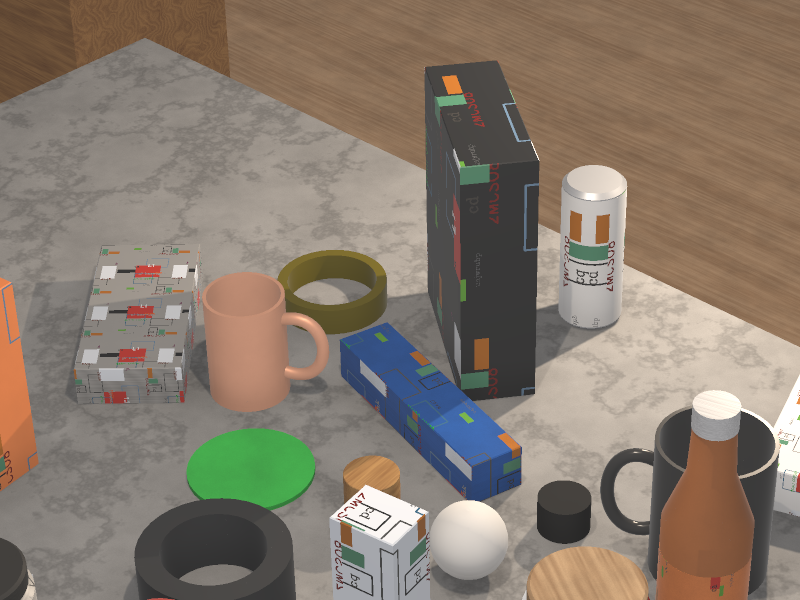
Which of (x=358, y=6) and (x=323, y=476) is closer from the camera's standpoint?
(x=323, y=476)

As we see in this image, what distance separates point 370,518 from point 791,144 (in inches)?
90.07

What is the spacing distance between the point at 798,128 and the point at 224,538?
2.162m

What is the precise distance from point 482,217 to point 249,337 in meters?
0.209

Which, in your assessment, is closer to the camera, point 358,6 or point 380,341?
point 380,341

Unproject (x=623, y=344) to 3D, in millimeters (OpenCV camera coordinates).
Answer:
(186, 37, 1769)

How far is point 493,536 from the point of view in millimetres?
1503

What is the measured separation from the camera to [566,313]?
1786 mm

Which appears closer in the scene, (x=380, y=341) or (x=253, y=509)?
(x=253, y=509)

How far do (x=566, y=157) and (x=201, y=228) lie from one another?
62.32 inches

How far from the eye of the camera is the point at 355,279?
6.081 feet

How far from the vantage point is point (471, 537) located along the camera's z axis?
149.8 centimetres

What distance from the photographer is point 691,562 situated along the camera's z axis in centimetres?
135.6

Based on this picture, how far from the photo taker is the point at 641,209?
330.4 cm

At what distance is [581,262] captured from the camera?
1.747 m

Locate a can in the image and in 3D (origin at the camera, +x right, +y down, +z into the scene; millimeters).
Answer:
[592, 246], at (157, -44, 1735)

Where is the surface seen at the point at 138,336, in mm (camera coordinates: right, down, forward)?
(-213, 30, 1730)

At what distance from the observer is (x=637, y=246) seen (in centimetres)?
321.7
